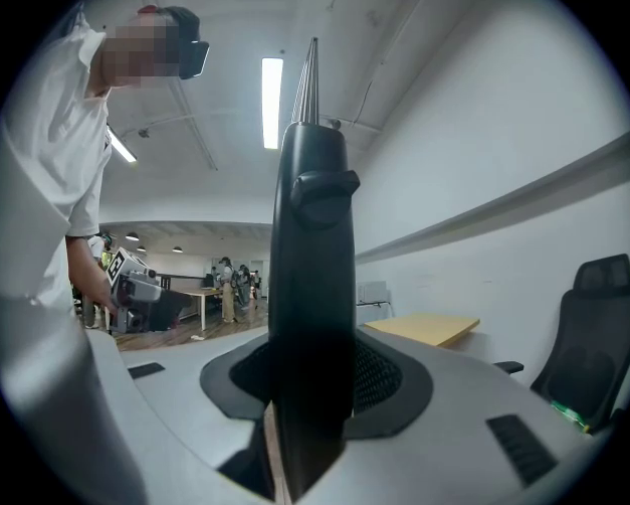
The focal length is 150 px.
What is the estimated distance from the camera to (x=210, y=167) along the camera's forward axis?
2.707 metres

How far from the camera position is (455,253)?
102.2 cm

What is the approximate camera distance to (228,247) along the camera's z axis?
16.370ft

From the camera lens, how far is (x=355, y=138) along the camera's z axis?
2.014 metres

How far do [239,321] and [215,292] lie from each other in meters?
0.921

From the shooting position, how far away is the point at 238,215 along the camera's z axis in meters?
2.965

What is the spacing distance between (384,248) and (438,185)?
1.126 metres

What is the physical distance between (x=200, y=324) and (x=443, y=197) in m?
4.424

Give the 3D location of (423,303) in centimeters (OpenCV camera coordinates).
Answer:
(113.8, 53.7, 135.0)

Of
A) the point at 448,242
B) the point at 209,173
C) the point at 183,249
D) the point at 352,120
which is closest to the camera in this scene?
the point at 448,242

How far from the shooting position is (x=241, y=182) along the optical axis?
303.9 cm

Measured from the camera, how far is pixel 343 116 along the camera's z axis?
1647mm

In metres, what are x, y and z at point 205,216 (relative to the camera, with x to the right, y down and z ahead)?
(-2.325, -0.753, 2.775)

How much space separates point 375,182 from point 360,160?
2.574ft

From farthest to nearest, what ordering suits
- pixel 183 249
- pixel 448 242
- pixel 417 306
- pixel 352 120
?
pixel 183 249 > pixel 352 120 > pixel 417 306 > pixel 448 242

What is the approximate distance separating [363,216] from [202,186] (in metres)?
3.474

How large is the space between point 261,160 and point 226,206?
1218mm

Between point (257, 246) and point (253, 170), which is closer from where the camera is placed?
point (253, 170)

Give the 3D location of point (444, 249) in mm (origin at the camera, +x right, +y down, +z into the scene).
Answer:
(1189, -21, 1140)

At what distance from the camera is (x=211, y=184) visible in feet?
9.348

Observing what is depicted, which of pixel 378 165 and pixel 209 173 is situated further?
pixel 209 173

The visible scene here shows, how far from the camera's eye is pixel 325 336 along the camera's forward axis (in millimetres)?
80

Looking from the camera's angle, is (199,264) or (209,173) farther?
(199,264)
